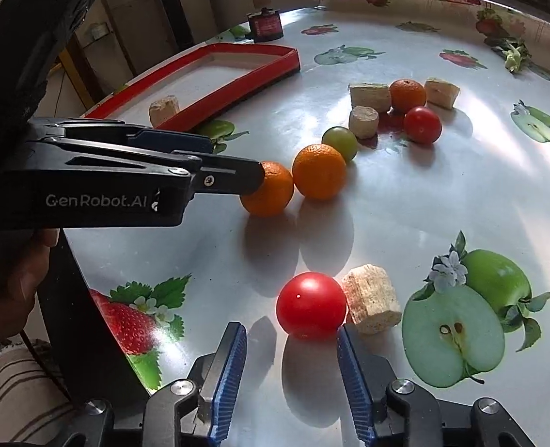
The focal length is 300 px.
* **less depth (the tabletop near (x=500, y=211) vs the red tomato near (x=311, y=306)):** the red tomato
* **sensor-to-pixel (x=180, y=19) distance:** 1.594 m
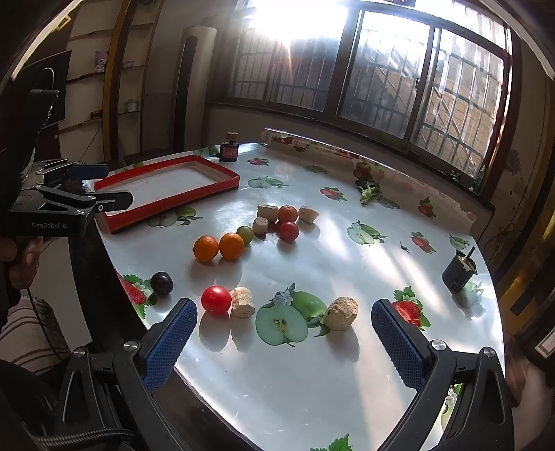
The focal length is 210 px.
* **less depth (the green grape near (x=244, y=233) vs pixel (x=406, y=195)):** the green grape near (x=244, y=233)
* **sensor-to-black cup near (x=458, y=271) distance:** 0.303 m
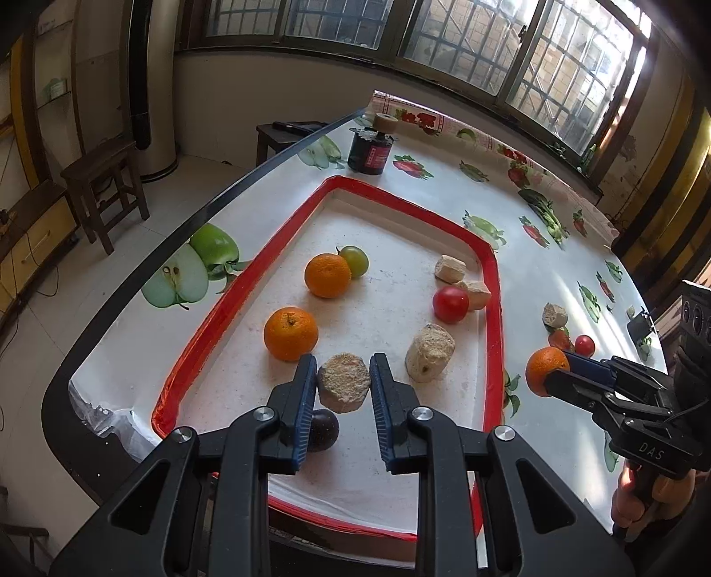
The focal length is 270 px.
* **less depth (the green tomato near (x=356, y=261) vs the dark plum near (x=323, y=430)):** the dark plum
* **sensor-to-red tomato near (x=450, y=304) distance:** 0.218 m
